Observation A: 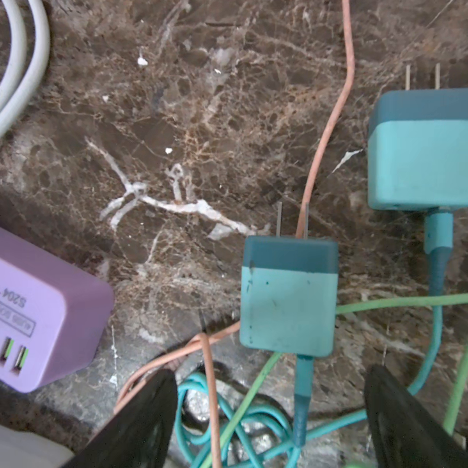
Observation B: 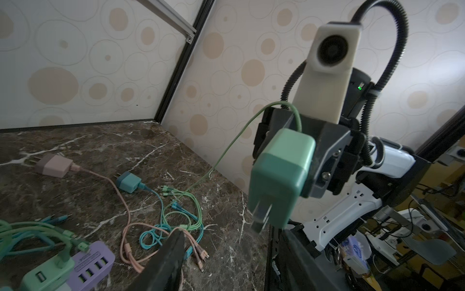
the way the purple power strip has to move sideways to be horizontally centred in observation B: right.
